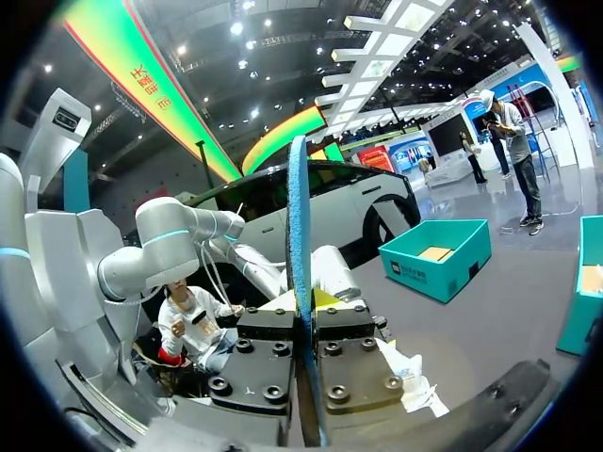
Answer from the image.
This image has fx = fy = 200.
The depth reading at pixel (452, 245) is 0.66 metres.
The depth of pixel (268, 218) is 2.67 metres.
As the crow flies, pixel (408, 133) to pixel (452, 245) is 7.99 metres.
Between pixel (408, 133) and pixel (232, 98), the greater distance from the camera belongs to pixel (408, 133).
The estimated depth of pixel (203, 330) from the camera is 1.07 metres.
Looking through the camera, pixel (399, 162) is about 6.65 metres away.
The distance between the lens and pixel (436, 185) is 5.47 metres.
